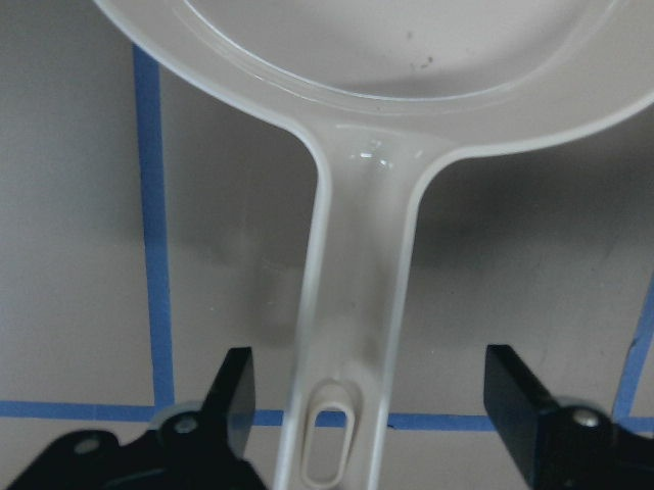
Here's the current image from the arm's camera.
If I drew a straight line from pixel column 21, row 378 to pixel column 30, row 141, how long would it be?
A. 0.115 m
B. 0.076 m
A
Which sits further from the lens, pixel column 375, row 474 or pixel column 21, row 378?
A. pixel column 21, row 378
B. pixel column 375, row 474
A
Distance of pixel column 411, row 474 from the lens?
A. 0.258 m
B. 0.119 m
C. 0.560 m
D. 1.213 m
A
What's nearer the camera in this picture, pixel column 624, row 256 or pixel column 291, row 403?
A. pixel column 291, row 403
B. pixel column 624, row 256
A
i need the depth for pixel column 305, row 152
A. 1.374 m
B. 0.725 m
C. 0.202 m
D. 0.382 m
C
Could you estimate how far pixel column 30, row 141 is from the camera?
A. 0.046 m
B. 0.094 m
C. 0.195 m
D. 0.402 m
C
